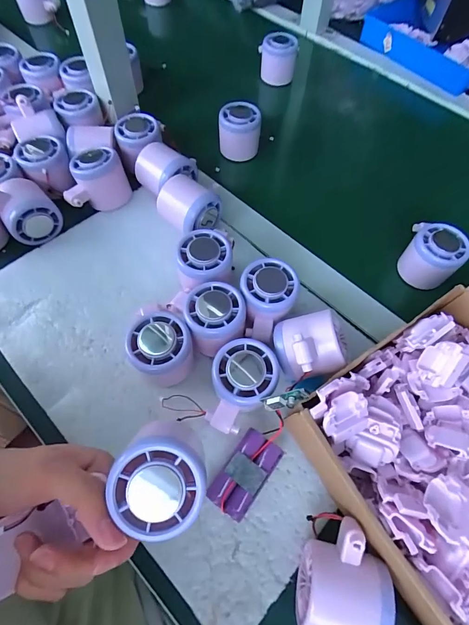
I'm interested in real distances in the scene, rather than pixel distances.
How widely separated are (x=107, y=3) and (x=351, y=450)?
631 mm

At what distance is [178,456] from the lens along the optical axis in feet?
0.643

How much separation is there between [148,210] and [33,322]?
7.09 inches

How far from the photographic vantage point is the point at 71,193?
0.414 metres

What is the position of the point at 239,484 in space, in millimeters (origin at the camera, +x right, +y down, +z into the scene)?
(4, 138, 277)

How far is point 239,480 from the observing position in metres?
0.278

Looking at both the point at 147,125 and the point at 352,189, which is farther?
the point at 352,189

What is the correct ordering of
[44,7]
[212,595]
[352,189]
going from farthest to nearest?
[352,189]
[44,7]
[212,595]

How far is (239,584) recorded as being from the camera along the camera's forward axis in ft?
0.863

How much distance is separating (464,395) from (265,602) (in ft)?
0.741

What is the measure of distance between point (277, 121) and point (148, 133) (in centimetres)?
33.2

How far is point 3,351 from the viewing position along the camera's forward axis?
34.7 cm

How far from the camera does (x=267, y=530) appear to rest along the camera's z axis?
0.920 feet

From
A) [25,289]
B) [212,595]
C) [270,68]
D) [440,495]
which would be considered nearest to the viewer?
[440,495]

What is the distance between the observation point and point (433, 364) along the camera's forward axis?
0.912 ft

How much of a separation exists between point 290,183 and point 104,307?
76.2cm

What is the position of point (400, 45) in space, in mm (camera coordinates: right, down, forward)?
(290, -468, 605)

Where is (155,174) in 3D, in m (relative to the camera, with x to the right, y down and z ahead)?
(-0.094, -0.163, 0.408)

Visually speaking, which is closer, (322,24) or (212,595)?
(212,595)

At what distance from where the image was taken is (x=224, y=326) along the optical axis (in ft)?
0.981

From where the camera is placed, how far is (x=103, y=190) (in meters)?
0.405

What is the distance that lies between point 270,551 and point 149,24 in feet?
3.444

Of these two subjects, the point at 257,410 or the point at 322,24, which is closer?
the point at 257,410
